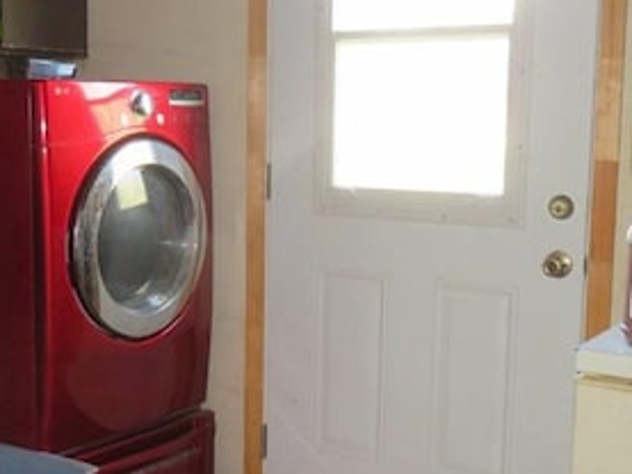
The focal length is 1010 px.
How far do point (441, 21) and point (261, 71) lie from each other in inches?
20.1

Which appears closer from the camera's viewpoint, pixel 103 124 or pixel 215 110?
pixel 103 124

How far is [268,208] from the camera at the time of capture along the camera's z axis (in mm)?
2790

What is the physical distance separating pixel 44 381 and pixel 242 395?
74 centimetres

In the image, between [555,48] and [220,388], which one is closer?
[555,48]

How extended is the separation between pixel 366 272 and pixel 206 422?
0.64 metres

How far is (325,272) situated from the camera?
2733 millimetres

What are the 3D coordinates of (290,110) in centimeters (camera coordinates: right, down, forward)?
(-7, -34, 272)

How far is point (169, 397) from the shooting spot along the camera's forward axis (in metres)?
2.68

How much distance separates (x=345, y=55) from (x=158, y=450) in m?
1.15

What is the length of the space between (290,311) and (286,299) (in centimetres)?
3

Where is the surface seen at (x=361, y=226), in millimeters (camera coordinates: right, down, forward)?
(114, -26, 2667)

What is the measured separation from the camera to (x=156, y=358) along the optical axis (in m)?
2.60

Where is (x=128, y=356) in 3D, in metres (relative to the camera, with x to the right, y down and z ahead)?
(-0.47, 0.30, 2.50)

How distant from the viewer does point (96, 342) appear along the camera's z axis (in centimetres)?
239

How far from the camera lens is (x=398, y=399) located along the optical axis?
2667mm

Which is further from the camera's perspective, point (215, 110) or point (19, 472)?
point (215, 110)

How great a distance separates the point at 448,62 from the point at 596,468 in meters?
1.34

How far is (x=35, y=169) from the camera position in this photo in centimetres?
221

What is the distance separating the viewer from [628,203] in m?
2.35

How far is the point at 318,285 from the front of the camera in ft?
9.02
